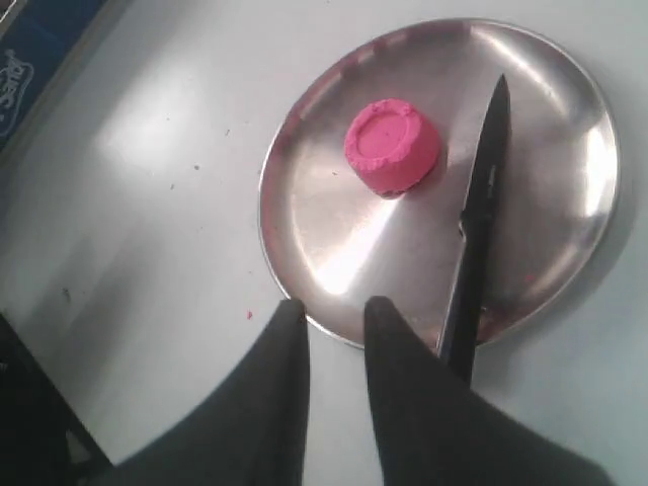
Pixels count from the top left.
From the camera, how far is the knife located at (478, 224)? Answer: 32.5 centimeters
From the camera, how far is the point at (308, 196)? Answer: 41.0 centimeters
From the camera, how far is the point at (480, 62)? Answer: 39.1 centimeters
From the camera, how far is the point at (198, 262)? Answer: 43.7 centimeters
